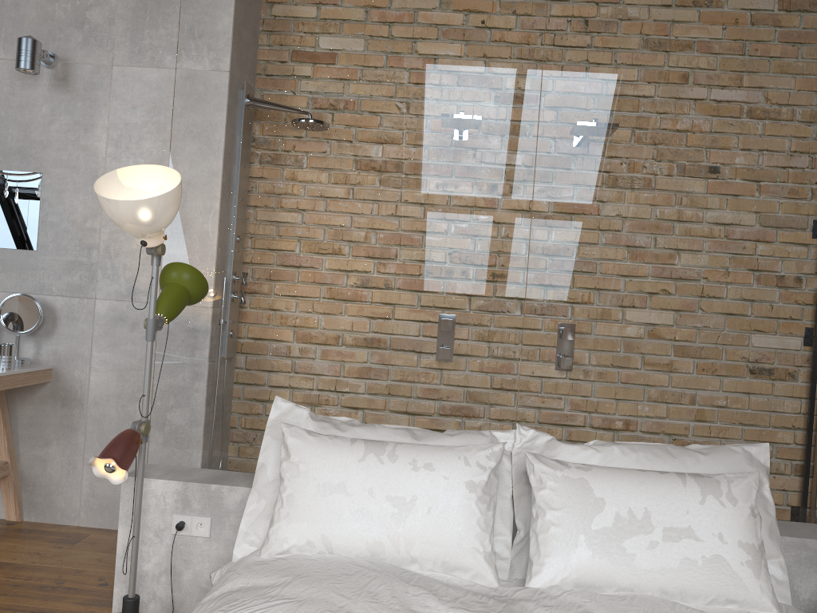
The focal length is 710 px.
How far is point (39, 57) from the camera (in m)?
3.277
